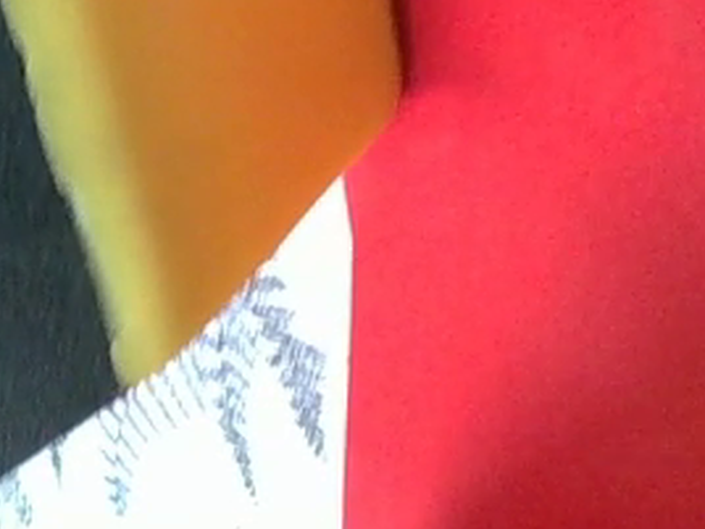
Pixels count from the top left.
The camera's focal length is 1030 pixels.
| the spot at (151, 309) camera range | 7 centimetres. |
| depth at the spot at (32, 182) | 7 centimetres. |
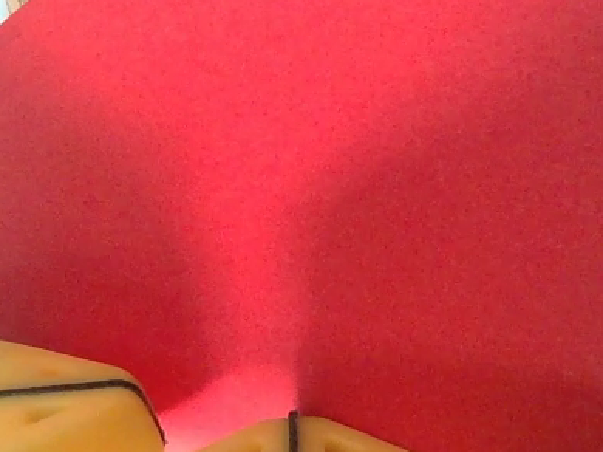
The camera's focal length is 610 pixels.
| the spot at (555, 401) camera range | 7 centimetres. |
| depth at the spot at (430, 434) | 8 centimetres. |
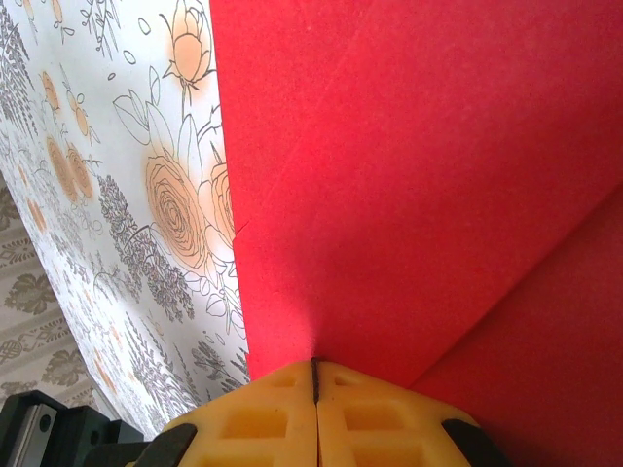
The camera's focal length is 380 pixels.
| the spot at (166, 42) camera range | 9 centimetres. |
| depth at the spot at (210, 81) | 8 centimetres. |
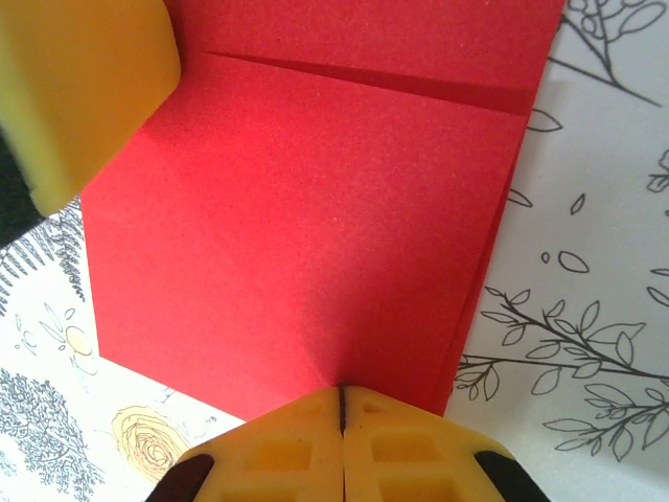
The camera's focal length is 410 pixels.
| the spot at (25, 389) camera range | 15 centimetres. |
| depth at the spot at (603, 370) | 7 centimetres. |
